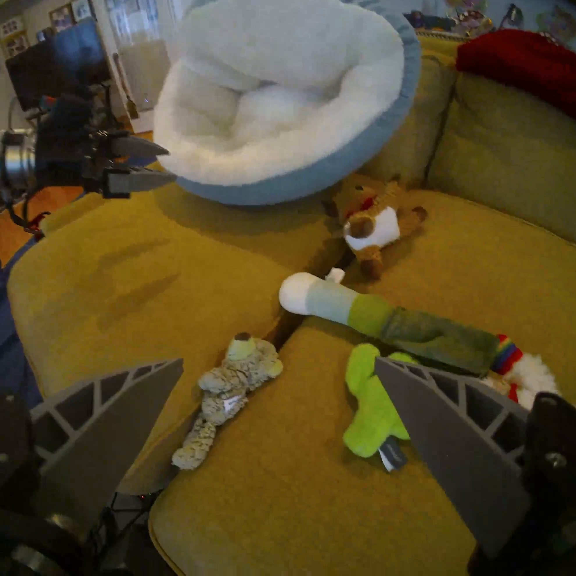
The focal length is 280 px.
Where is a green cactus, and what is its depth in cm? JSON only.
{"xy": [367, 406], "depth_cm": 23.6}
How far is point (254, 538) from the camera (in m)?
0.21
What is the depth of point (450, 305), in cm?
33.2
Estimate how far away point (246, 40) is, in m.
0.37
